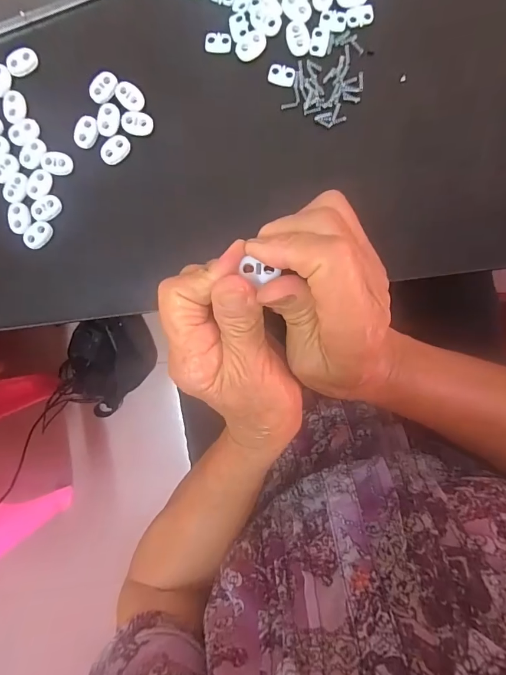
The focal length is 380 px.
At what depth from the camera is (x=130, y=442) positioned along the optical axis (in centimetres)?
107.6

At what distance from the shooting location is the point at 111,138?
276 mm

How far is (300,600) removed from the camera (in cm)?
22.1

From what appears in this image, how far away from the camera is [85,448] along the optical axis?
42.41 inches

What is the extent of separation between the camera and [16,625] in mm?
1653

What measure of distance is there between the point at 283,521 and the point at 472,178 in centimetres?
27.3

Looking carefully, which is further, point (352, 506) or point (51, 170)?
point (51, 170)

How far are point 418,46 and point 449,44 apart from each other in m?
0.021

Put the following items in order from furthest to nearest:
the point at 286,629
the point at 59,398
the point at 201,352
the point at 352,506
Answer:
the point at 59,398 → the point at 352,506 → the point at 286,629 → the point at 201,352

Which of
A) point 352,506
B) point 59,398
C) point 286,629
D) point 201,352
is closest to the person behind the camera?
point 201,352

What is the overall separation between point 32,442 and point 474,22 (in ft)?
3.517

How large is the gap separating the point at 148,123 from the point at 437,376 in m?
0.265

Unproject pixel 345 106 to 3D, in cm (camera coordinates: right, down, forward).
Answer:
(6.6, -16.4, 27.2)

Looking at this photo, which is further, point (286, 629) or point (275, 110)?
point (275, 110)

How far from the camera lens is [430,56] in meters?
0.268

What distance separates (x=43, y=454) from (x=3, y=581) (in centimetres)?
112.8

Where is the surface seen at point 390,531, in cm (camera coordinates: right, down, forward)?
(8.5, 12.0, 23.8)

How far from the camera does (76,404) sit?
3.368ft

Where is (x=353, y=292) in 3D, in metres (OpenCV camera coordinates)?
(0.044, -0.020, 0.167)

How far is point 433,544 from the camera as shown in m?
0.216

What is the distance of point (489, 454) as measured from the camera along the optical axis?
10.37 inches

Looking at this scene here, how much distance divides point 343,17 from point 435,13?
63 mm

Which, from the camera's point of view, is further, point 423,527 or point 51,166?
point 51,166
